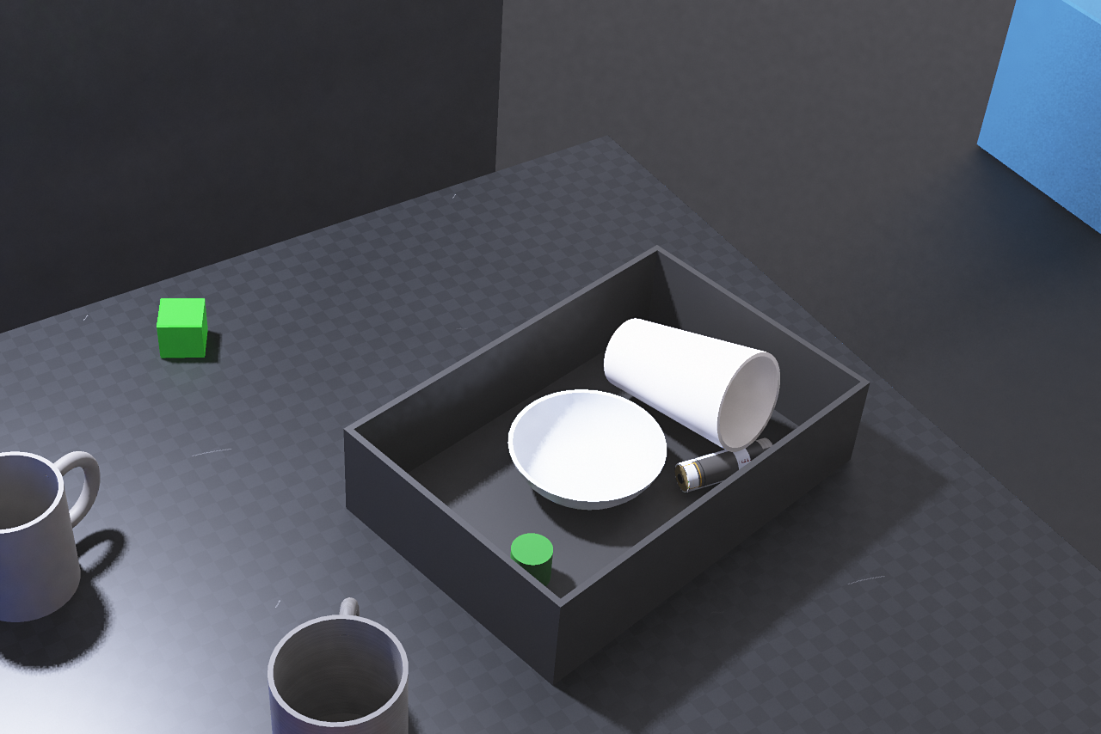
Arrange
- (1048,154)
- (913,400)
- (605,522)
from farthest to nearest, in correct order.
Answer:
1. (1048,154)
2. (913,400)
3. (605,522)

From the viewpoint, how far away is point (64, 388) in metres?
1.215

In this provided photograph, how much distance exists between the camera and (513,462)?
1138 mm

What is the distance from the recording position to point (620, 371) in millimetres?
1196

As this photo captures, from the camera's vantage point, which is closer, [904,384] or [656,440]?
[656,440]

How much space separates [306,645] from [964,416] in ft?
5.499

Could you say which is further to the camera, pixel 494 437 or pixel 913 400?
pixel 913 400

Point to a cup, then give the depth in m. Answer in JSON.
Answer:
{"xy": [696, 380], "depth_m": 1.148}

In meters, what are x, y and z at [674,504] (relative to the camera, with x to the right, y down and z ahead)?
(0.085, 0.095, 1.161)

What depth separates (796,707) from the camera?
104.3cm

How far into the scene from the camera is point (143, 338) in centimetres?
126.0

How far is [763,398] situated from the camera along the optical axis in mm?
1191

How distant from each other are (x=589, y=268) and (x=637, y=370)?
0.191 m

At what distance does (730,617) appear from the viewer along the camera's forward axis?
109.4 centimetres

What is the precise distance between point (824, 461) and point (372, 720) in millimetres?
411

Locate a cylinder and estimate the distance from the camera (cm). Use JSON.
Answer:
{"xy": [533, 555], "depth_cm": 108.5}

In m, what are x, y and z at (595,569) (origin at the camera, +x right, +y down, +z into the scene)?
(0.030, 0.134, 1.113)

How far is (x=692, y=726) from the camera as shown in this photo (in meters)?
1.028

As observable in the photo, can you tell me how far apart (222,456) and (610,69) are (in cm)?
205.5
